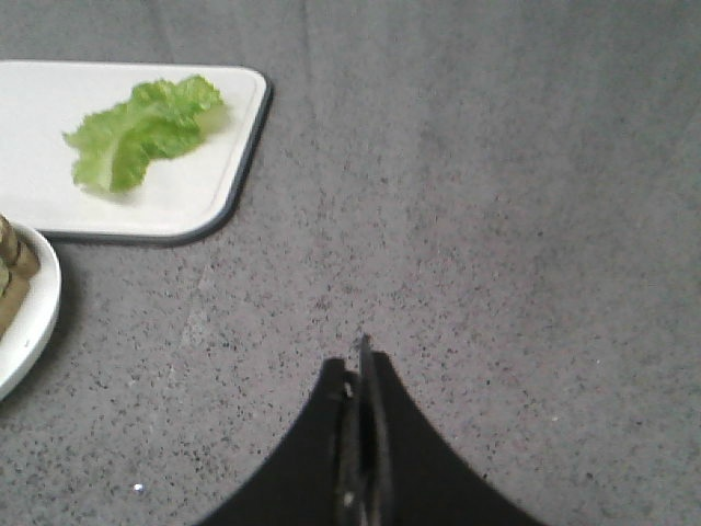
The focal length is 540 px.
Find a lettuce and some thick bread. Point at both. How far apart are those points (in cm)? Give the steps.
Lettuce: pixel (151, 126), depth ≈ 44.9 cm
Thick bread: pixel (18, 285), depth ≈ 35.1 cm
Gap across the image ≈ 13.5 cm
Depth gap = 44.9 - 35.1 = 9.8 cm
Straight-line distance = sqrt(gap across the image^2 + depth gap^2) = sqrt(13.5^2 + 9.8^2) = 16.7 cm
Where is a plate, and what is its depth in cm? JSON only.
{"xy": [23, 344], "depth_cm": 32.8}
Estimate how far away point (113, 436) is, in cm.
29.7
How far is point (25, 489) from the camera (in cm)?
27.9
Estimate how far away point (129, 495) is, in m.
0.276
